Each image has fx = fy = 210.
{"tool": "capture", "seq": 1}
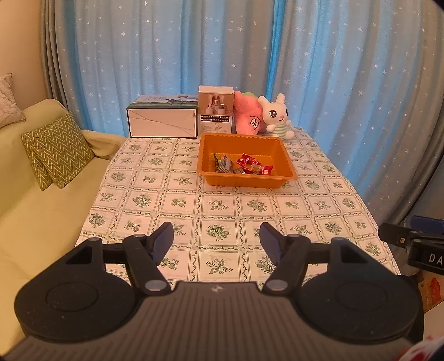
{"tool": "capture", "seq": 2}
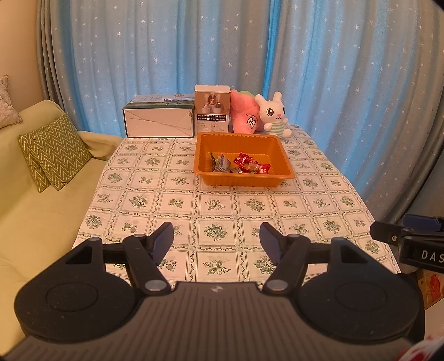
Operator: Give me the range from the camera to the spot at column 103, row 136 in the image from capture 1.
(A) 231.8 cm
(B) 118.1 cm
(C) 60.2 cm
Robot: (B)
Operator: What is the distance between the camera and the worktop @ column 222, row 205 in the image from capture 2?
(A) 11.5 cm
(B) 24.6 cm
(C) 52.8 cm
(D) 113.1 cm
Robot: (C)
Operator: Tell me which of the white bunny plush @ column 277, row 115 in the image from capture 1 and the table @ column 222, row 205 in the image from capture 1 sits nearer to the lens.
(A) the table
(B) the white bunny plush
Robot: (A)
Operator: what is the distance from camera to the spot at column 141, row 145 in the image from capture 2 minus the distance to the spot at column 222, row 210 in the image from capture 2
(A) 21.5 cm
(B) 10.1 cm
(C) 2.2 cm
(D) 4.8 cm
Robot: (A)
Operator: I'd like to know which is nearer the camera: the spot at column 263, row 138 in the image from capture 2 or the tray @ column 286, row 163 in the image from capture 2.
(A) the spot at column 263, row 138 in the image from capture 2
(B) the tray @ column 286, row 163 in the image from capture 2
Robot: (B)
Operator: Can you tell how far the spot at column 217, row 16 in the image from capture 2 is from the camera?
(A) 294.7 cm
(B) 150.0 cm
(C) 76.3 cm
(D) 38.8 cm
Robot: (C)
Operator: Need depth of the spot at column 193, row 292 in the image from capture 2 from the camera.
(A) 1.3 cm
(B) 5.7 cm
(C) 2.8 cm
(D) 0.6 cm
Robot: (B)
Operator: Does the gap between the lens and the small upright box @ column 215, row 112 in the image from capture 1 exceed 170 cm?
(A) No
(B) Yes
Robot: (A)
